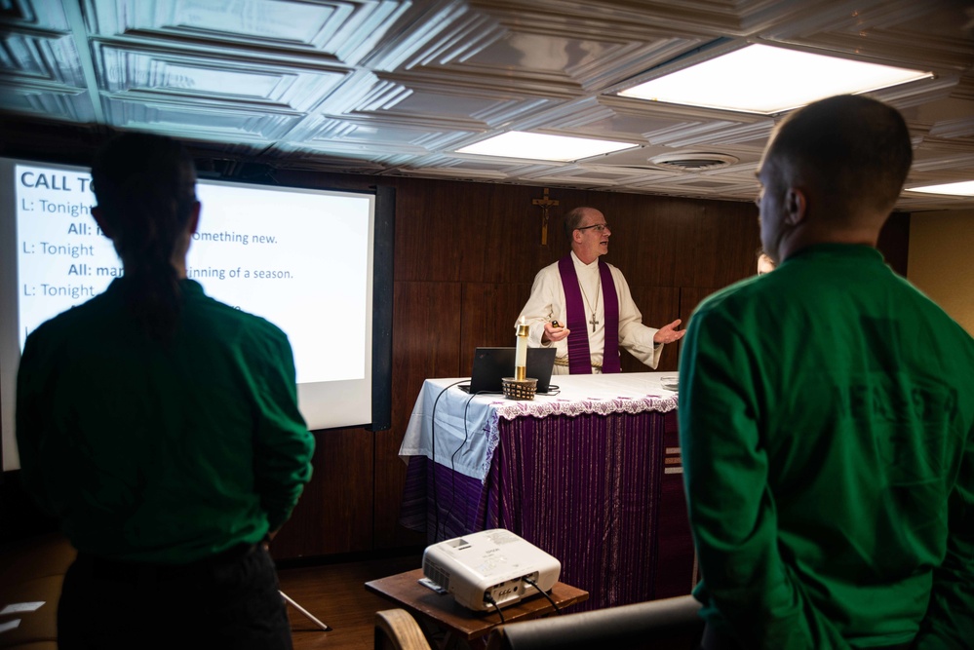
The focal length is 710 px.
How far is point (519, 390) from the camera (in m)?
3.111
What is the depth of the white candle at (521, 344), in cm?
316.2
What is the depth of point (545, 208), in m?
4.832
